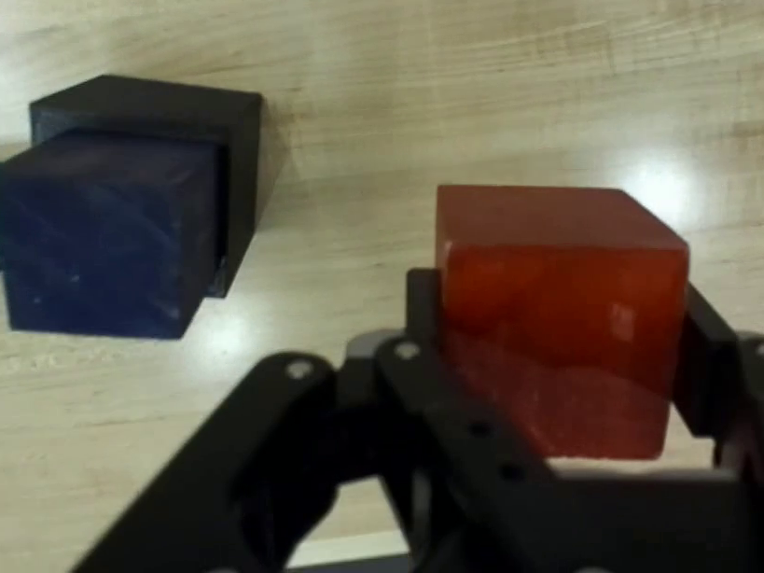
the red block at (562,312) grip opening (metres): 0.049
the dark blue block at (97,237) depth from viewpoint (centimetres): 18.9
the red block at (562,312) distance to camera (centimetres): 14.1
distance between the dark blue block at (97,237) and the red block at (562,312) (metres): 0.129
